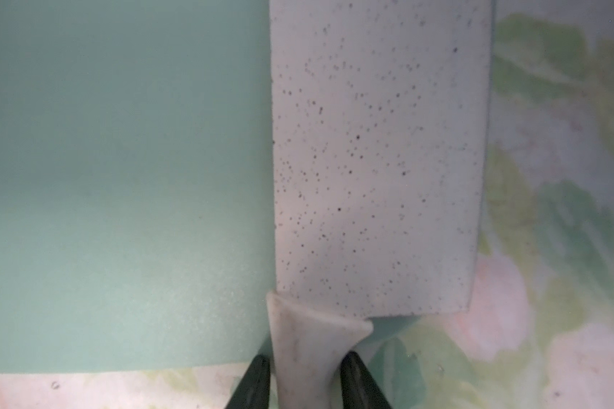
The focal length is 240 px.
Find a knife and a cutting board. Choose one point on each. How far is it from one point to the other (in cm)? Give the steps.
Knife: pixel (377, 161), depth ≈ 8.4 cm
Cutting board: pixel (100, 187), depth ≈ 9.2 cm
Gap in the image plane ≈ 10.3 cm
Depth gap = 9.2 − 8.4 = 0.8 cm
Total distance = √(gap in the image plane² + depth gap²) = √(10.3² + 0.8²) = 10.3 cm
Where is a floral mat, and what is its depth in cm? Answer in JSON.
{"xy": [568, 187], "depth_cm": 8.2}
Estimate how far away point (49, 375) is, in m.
0.110
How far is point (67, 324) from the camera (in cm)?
10.4
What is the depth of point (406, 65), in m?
0.080
